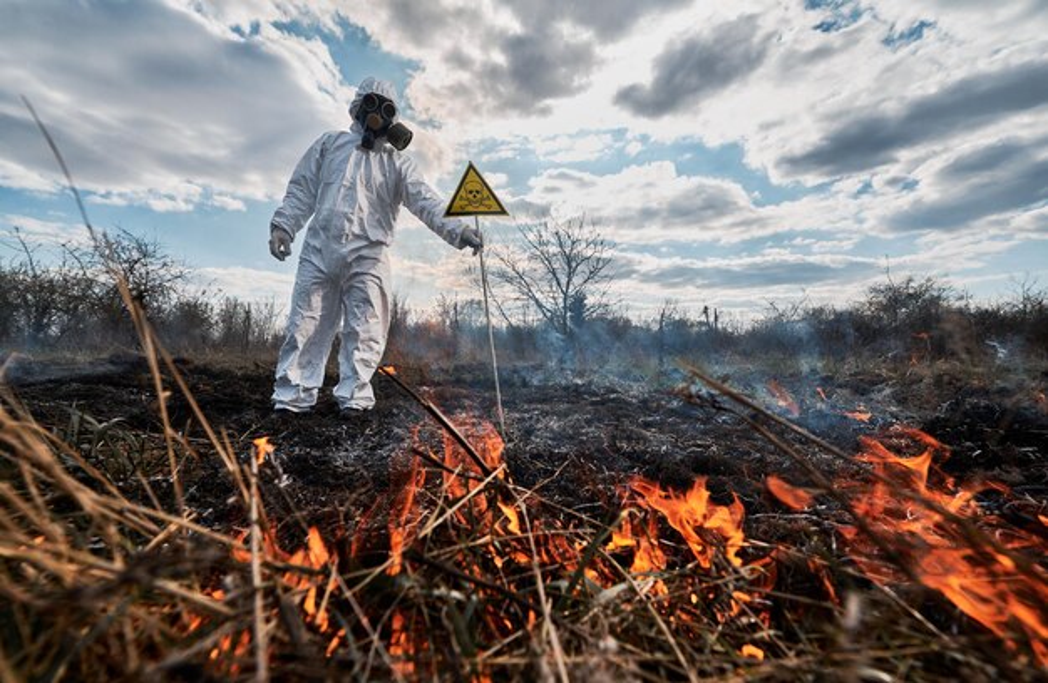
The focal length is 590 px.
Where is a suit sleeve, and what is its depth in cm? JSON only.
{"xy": [302, 191], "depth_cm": 313.9}
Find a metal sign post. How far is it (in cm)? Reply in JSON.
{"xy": [481, 205], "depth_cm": 301.1}
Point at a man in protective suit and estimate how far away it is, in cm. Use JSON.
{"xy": [350, 250], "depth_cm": 299.8}
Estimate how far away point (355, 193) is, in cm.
302.2
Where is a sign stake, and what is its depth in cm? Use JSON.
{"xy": [491, 338], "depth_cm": 305.6}
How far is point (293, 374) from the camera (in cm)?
296.2
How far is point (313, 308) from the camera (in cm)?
302.9
